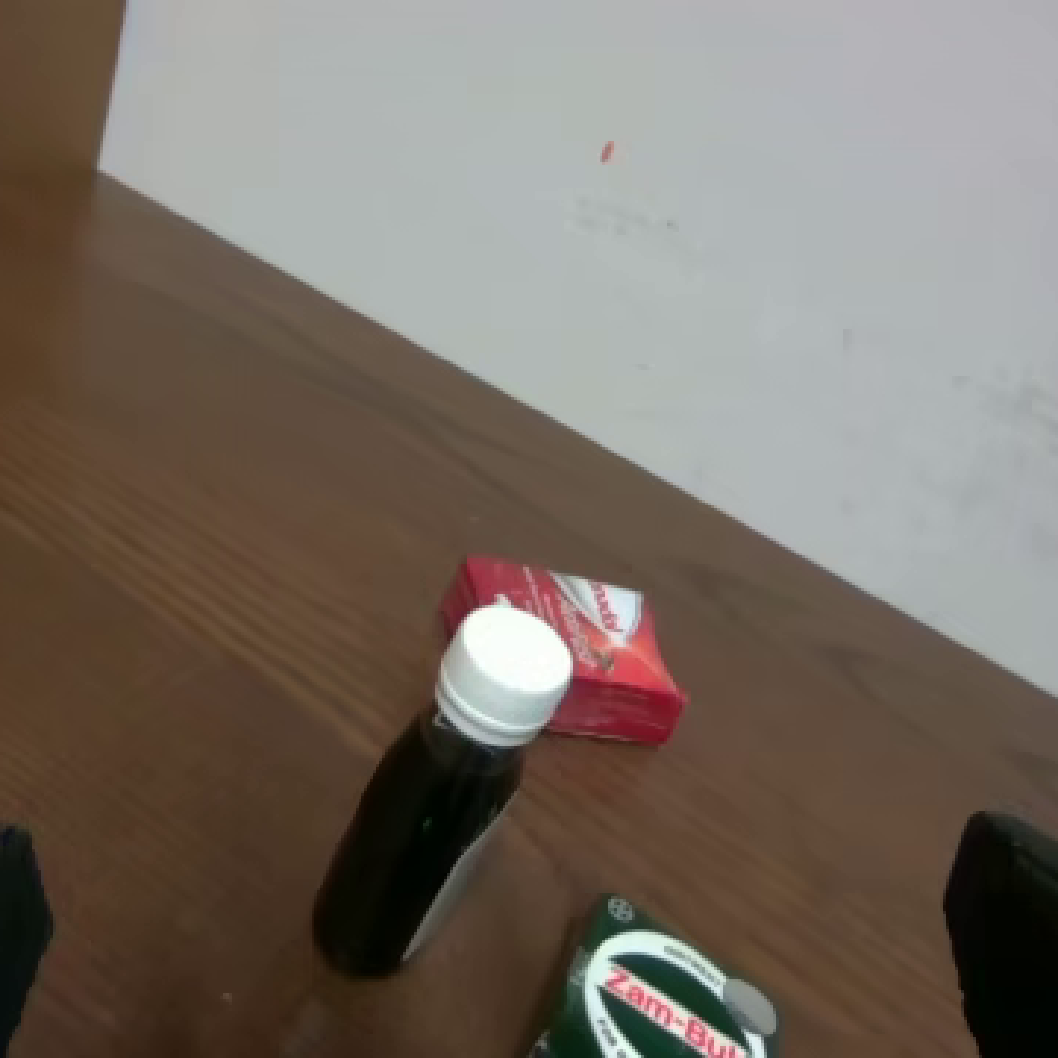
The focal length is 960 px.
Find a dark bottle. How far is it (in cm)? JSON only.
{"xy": [445, 783], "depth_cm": 22.9}
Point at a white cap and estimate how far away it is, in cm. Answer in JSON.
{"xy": [504, 680], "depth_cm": 21.6}
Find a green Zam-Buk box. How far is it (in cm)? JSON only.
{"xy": [653, 1003], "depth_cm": 26.3}
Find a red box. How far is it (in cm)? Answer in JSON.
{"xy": [627, 700], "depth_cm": 37.6}
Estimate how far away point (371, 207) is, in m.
0.65
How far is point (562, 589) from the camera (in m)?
0.41
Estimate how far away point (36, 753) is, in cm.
28.7
